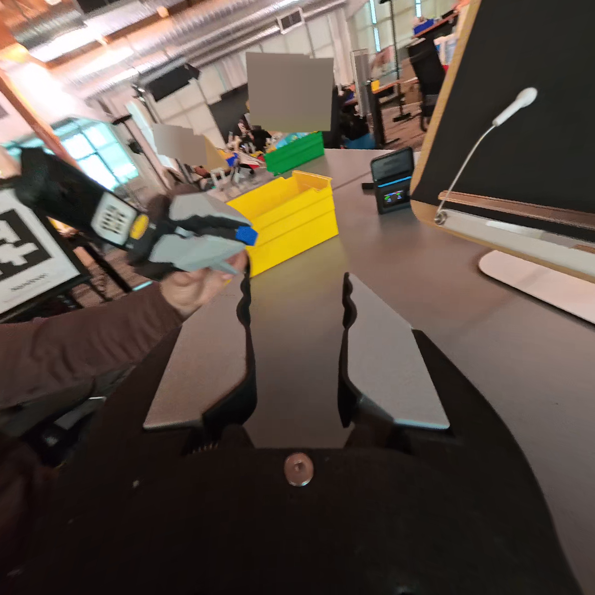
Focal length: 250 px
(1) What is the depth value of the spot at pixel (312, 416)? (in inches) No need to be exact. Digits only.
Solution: 9
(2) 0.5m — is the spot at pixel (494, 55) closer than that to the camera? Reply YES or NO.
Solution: YES
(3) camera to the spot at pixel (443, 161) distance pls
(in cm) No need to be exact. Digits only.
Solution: 24
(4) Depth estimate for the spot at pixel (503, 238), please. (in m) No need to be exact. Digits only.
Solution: 0.17
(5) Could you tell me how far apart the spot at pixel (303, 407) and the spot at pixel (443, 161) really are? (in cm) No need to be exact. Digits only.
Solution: 27
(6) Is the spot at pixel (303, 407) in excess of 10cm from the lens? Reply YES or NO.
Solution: YES
